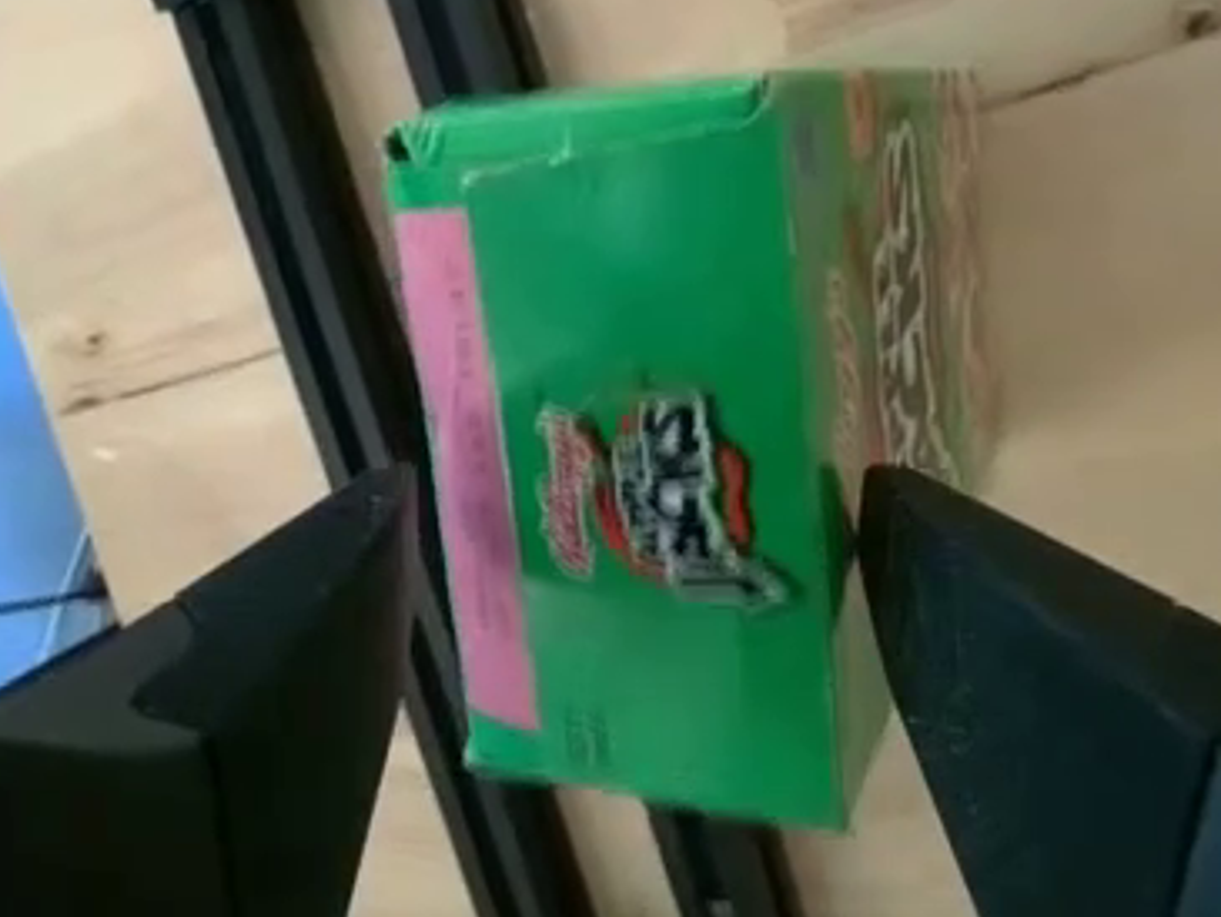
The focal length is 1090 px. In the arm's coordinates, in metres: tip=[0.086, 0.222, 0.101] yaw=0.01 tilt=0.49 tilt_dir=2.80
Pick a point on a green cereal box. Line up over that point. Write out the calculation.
Green cereal box: at (684, 436)
Going straight down, the gripper lands at: (656, 519)
Offset right in the image ≈ 0.006 m
Offset up in the image ≈ 0.011 m
Image right, in the arm's axes = (cos(yaw), sin(yaw)) = (cos(0.01), sin(0.01)) = (1.000, 0.010)
Image up, in the arm's axes = (-sin(yaw), cos(yaw)) = (-0.010, 1.000)
Move = offset right × image right + offset up × image up = 0.006 × (1.000, 0.010) + 0.011 × (-0.010, 1.000) = (0.006, 0.011) m
New position = tip + move = (0.086, 0.222) + (0.006, 0.011) = (0.092, 0.233) m
Length of the move = √(0.006² + 0.011²) = 0.013 m
Already lined up (within 0.02 m)? 0.013 < 0.02, so yes
